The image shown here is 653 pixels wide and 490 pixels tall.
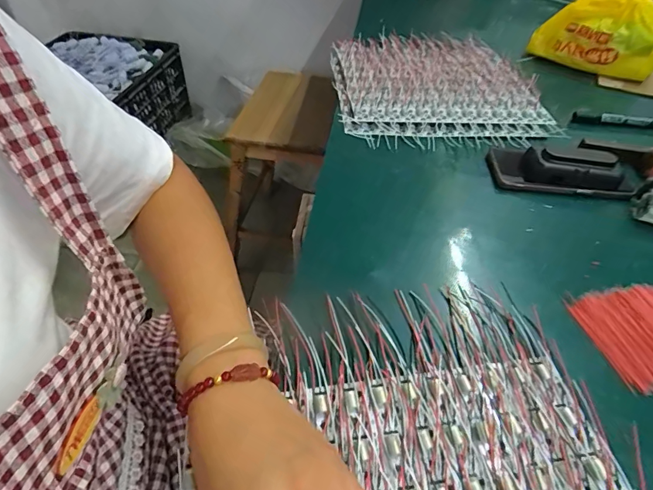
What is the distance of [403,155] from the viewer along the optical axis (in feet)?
1.715

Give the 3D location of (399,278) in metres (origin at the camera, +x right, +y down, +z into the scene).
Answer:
(0.070, 0.032, 0.382)

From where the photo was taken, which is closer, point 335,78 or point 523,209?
point 523,209

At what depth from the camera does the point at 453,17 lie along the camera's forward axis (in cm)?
98.0

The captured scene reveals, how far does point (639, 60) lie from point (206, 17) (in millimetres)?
1366

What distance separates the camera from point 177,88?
4.993ft

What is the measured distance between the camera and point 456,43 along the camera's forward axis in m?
0.728

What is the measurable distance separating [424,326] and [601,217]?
0.914 feet

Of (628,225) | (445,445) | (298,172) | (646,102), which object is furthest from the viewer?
(298,172)

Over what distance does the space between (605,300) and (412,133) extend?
1.023 feet

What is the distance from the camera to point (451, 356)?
330 millimetres

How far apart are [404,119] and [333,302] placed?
0.321 metres

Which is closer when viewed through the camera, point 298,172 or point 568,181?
point 568,181

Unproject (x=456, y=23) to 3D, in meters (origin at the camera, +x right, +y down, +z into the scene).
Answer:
(0.314, -0.534, 0.973)

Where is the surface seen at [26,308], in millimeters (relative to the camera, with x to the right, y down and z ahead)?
(-153, 32, 202)

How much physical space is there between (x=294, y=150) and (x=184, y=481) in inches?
29.35

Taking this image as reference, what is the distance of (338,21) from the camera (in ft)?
3.994

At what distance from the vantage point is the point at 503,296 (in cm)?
37.6

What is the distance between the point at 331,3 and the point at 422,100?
0.817 m

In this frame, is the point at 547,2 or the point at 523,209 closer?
the point at 523,209

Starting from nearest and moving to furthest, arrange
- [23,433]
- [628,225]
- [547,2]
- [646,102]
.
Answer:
[23,433], [628,225], [646,102], [547,2]

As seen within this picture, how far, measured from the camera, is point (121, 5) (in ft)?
4.819

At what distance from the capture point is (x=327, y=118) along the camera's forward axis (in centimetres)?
121.6
